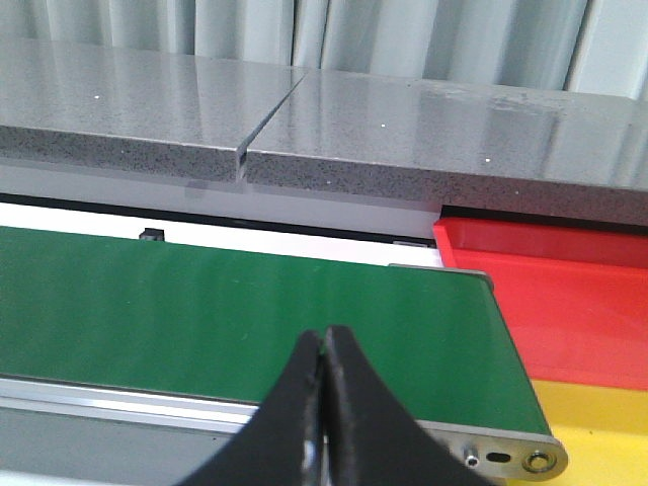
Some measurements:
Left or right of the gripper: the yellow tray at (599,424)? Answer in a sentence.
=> The side of the gripper that the yellow tray at (599,424) is on is the right.
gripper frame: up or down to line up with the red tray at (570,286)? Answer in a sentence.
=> In the gripper frame, pointing straight at the red tray at (570,286) requires the gripper to move down.
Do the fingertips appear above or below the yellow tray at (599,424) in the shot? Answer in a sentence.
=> In the shot, the fingertips are above the yellow tray at (599,424).
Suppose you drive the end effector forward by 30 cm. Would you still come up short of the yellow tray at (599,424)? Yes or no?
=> no
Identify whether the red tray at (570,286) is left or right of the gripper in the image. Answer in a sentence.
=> Horizontally, the red tray at (570,286) is offset from the gripper to the right.
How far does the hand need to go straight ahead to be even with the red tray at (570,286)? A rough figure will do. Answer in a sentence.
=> Only counting the approach direction, the red tray at (570,286) is forward of the fingertip plane by 34 cm.
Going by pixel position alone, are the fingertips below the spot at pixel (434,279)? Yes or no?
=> Yes.
